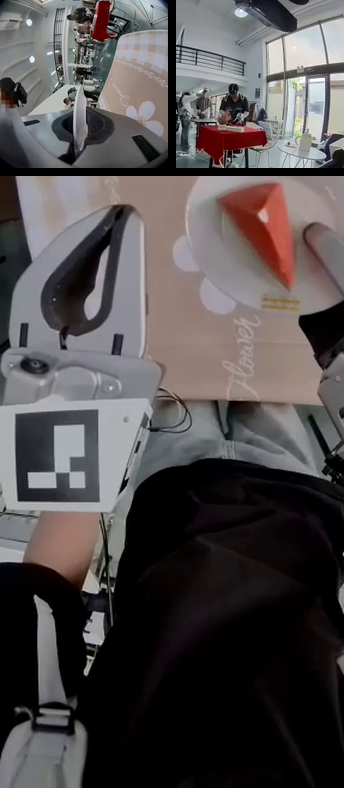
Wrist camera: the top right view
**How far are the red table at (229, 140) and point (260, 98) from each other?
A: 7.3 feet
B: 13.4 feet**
B

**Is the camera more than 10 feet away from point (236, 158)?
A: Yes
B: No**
B

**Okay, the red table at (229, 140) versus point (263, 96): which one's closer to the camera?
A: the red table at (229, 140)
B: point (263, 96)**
A

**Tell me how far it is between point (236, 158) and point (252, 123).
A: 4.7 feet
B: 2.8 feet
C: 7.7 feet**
C

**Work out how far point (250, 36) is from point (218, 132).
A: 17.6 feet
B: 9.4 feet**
A

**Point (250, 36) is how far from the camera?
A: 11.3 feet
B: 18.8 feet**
B

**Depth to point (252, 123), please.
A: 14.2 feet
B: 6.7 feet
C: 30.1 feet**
A

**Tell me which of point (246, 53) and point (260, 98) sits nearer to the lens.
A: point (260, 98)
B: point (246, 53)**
A

